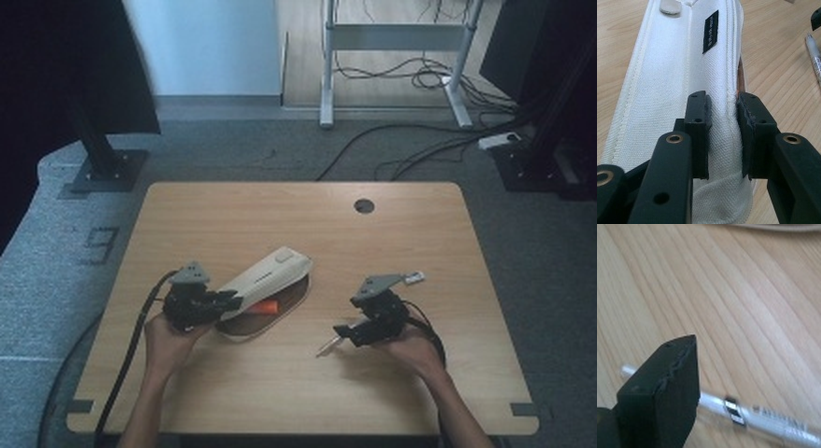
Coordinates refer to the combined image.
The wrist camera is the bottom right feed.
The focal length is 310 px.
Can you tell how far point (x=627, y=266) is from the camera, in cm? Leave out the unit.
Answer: 19.2
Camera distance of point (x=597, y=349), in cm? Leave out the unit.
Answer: 16.8
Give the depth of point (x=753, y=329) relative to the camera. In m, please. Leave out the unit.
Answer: 0.155
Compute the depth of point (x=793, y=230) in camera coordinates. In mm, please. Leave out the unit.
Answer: 177
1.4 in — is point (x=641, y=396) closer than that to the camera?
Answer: No
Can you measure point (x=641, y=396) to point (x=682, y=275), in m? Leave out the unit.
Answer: 0.122
